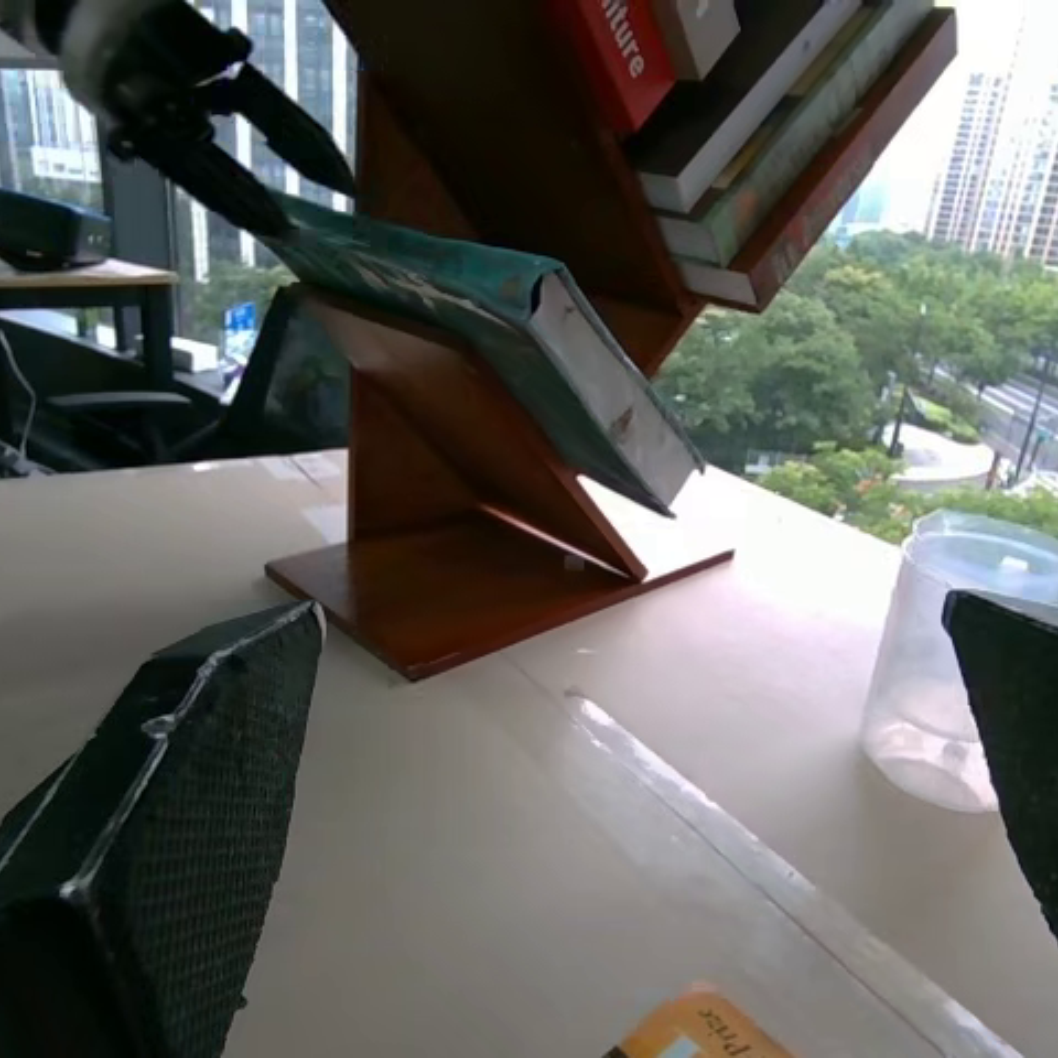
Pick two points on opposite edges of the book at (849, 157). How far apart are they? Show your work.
True span ≈ 15.1 cm
Opposite edges: (706, 296), (951, 61)
Apparent span = √((951 - 706)² + (296 - 61)²) = 339 px
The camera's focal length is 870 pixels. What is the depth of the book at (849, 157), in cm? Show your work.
Distance from the camera = focal length · true span / apparent span = 870 · 15.1 / 339 = 38.8 cm
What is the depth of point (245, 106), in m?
0.396
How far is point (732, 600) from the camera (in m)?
0.558
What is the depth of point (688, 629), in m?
0.514
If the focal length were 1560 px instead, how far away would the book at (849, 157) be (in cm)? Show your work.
Distance from the camera = focal length · true span / apparent span = 1560 · 15.1 / 339 = 69.5 cm
